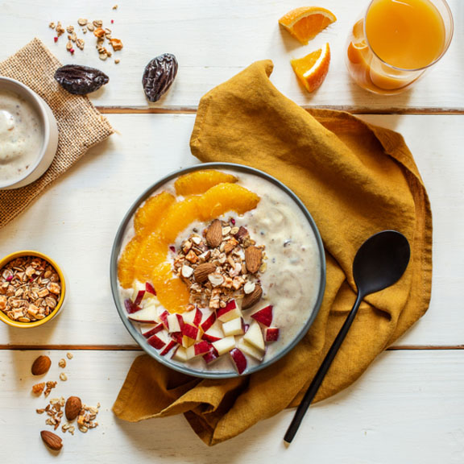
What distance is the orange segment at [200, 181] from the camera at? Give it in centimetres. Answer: Estimated at 51.9 cm.
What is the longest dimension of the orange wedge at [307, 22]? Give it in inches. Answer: Looks like 1.8 in.
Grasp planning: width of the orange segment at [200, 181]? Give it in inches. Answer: It's about 0.7 in across.
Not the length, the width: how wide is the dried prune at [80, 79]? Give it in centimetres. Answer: Around 2.2 cm, I'd say.
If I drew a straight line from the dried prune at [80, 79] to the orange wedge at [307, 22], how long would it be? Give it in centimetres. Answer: Close to 18.6 cm.
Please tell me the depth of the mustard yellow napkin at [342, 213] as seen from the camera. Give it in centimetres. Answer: Its depth is about 54.4 cm.
